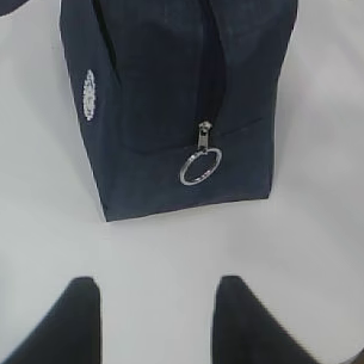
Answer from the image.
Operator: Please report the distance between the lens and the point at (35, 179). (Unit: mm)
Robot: Approx. 433 mm.
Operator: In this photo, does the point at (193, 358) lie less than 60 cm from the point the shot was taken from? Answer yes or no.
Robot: Yes.
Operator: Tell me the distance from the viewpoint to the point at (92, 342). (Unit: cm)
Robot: Approx. 10.4 cm.
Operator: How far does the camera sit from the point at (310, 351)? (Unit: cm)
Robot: Approx. 37.3 cm.
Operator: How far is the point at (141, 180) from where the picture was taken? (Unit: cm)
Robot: Approx. 38.4 cm.
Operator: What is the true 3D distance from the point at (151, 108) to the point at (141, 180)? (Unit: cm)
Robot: Approx. 6.8 cm.
